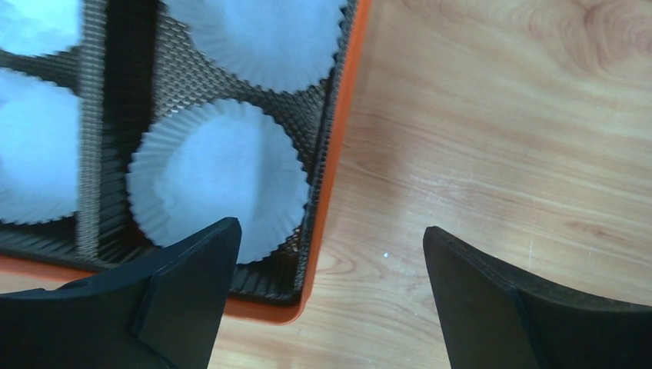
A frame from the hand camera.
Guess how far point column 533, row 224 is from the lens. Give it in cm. Roughly 19.4 cm.
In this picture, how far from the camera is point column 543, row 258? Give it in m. I'd estimate 0.199 m.
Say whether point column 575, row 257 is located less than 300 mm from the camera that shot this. Yes.
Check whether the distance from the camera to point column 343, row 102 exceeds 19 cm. No.
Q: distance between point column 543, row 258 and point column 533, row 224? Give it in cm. Roughly 2.3 cm in a straight line.
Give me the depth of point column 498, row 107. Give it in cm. Roughly 17.8 cm from the viewpoint.
